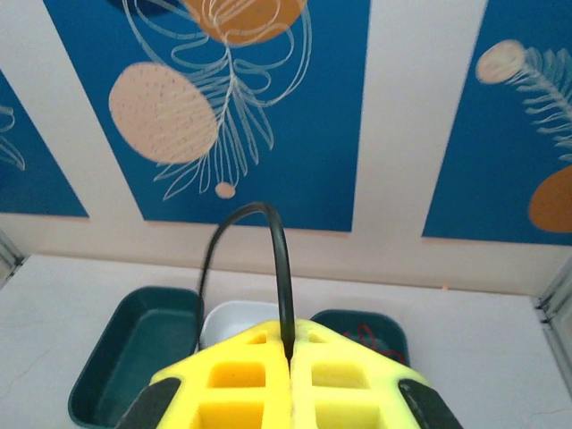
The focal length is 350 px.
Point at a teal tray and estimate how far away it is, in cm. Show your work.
Position in the image: (376, 331)
Endpoints: (329, 309), (407, 346)
Size in the image = sqrt((407 - 329)^2 + (346 - 309)^2) = 86 px
Real size: about 13.5 cm
Depth = focal length * real size / size in the image = 350 * 13.5 / 86 = 54.9 cm
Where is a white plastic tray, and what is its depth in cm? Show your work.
Position in the image: (231, 317)
Endpoints: (202, 330), (270, 303)
Size in the image = sqrt((270 - 202)^2 + (330 - 303)^2) = 73 px
Real size: about 12.6 cm
Depth = focal length * real size / size in the image = 350 * 12.6 / 73 = 60.4 cm
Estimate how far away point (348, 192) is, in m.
0.586
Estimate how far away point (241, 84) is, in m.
0.486
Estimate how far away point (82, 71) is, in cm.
50.7
